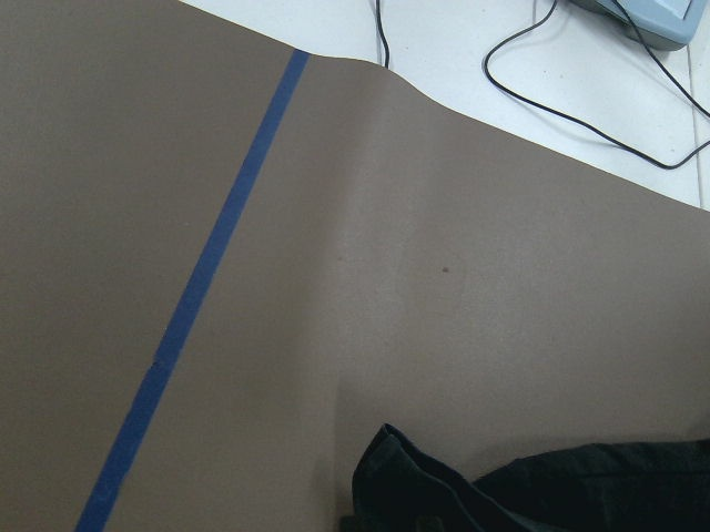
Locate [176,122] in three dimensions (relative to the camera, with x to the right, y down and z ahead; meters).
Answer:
(-0.099, -0.081, 0.285)

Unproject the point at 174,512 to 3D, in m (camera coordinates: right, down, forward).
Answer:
(-0.074, 0.099, 0.210)

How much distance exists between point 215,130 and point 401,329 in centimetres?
15.1

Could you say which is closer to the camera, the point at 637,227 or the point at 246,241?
the point at 246,241

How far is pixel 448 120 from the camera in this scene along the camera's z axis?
336 mm

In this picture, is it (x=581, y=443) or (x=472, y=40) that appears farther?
(x=472, y=40)

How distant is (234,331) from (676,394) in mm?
250

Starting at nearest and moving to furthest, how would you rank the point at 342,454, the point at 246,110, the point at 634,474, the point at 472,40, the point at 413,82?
the point at 342,454 → the point at 634,474 → the point at 246,110 → the point at 413,82 → the point at 472,40

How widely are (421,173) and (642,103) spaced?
0.393 meters

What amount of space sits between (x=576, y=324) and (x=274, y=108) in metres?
0.216

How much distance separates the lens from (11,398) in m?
0.212

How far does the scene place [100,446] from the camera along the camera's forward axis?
21.3 cm

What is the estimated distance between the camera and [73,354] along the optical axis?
8.84 inches

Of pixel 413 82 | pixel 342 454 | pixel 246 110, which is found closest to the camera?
pixel 342 454

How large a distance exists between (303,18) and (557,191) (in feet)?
0.992

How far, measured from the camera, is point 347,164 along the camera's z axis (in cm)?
30.1

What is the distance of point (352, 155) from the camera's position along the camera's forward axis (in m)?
0.305

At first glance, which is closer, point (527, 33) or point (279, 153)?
point (279, 153)

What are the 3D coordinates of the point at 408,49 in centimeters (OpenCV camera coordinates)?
(5.2, -21.6, 50.7)

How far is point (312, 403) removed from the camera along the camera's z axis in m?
0.241

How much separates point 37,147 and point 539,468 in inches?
11.71

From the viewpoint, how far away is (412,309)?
0.274m

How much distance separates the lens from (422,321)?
0.896 feet
